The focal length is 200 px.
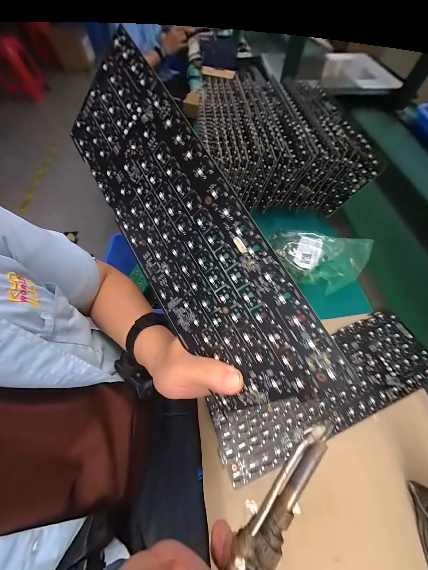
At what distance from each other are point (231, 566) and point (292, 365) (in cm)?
10.8

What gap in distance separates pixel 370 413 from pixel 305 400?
9.15 inches

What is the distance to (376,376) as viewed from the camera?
308mm

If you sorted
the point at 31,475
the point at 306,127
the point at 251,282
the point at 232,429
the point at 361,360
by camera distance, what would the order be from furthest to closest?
the point at 306,127
the point at 361,360
the point at 232,429
the point at 31,475
the point at 251,282

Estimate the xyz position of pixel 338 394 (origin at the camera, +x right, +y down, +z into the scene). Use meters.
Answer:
(0.190, 0.167, 0.298)

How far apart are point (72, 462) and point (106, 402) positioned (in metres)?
0.063

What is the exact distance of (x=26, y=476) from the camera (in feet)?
0.596

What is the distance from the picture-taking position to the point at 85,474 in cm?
23.2

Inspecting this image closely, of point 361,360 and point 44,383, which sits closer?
point 44,383

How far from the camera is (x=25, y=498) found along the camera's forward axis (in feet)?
0.589

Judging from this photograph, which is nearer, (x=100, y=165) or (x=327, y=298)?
(x=100, y=165)

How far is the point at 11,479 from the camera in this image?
0.564 feet

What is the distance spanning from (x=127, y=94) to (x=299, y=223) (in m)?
0.386

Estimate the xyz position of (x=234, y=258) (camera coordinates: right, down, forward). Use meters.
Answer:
(0.017, -0.021, 0.160)

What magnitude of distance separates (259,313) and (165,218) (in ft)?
0.406

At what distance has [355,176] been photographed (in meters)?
0.379

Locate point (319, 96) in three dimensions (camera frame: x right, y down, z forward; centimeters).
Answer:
(26.5, -47.2, 49.1)

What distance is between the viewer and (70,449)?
222mm

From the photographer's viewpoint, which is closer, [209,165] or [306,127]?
[209,165]

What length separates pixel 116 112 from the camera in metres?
0.203

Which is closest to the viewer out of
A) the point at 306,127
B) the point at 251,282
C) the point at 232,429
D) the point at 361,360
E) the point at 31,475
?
the point at 251,282

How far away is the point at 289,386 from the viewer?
0.503 ft

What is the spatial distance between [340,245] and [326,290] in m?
0.108
